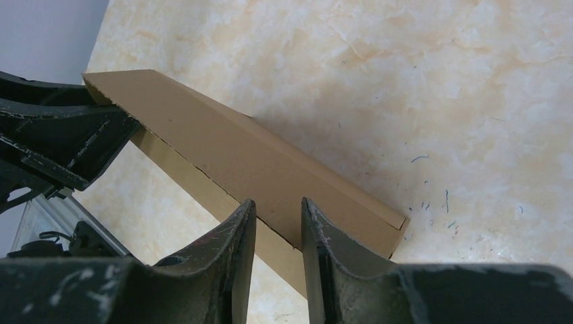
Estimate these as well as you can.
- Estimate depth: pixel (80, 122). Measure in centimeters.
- Approx. 21.8 centimeters
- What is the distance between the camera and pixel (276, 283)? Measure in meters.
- Approx. 0.403 meters
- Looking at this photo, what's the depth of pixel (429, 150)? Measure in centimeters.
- Approx. 33.0 centimeters
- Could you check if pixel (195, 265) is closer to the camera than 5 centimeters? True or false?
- False
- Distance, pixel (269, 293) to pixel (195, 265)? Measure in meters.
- Approx. 0.373 meters
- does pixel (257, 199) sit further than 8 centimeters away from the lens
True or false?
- True
